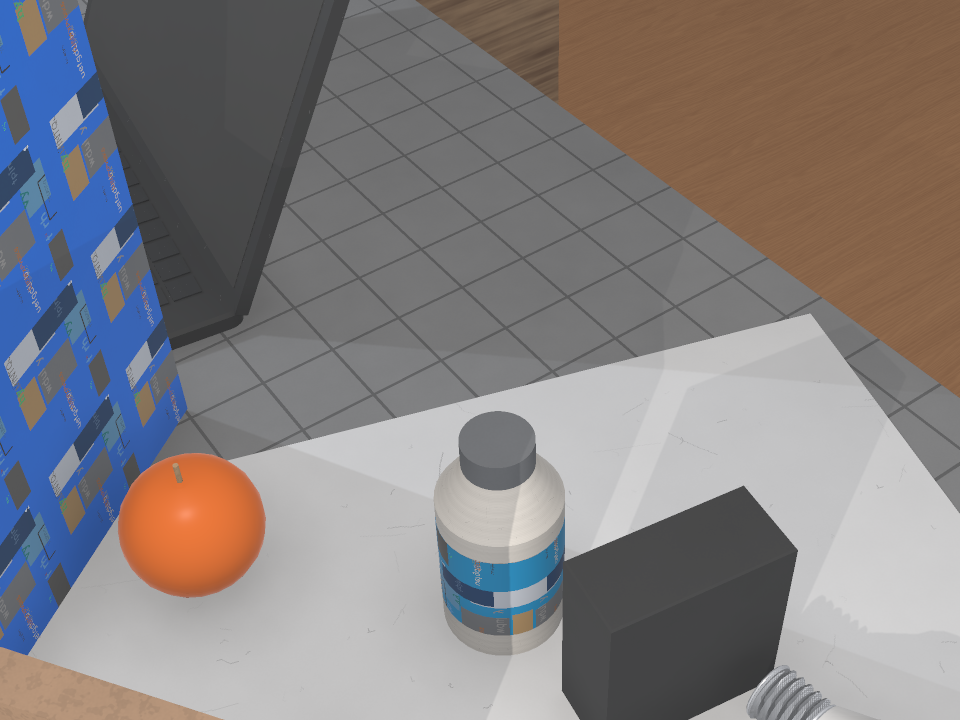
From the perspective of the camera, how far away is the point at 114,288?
0.600 meters

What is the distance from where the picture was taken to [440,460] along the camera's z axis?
0.662m

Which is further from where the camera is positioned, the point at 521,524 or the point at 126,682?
the point at 126,682

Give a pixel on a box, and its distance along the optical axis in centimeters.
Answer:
(676,613), 49.3 centimeters

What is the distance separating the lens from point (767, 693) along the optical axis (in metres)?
0.525

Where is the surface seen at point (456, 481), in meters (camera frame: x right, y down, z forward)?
(-0.009, 0.048, 0.534)

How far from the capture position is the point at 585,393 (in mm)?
691

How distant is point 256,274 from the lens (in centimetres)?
71.9

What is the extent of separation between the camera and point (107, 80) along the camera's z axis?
883 mm

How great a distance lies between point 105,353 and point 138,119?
0.281 metres

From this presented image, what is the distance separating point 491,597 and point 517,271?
0.845ft

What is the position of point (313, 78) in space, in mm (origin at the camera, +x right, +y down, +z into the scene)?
(-81, -137, 660)

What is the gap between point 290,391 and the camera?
2.297ft

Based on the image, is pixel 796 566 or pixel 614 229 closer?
pixel 796 566

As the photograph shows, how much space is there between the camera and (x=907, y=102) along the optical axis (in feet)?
6.837

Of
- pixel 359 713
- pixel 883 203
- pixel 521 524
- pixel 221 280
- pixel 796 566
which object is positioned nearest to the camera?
pixel 521 524

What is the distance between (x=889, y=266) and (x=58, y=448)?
1438 millimetres

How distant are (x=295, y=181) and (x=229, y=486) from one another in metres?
0.297
